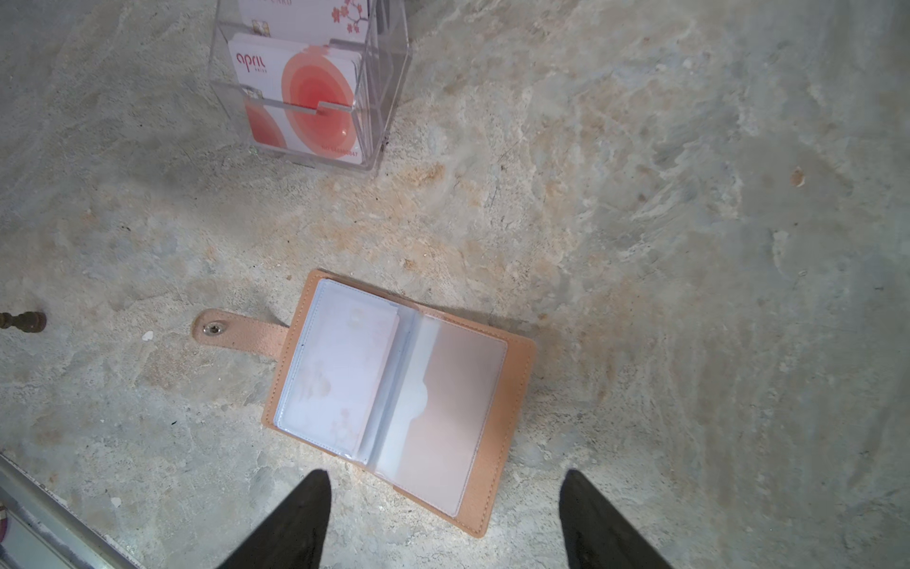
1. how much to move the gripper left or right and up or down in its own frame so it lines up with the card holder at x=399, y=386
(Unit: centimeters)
left by 2.9 cm, then down by 5.3 cm
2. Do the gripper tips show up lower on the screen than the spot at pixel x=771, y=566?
no
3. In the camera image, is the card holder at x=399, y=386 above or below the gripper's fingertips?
above
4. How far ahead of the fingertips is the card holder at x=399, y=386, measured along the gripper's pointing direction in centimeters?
10.3 cm
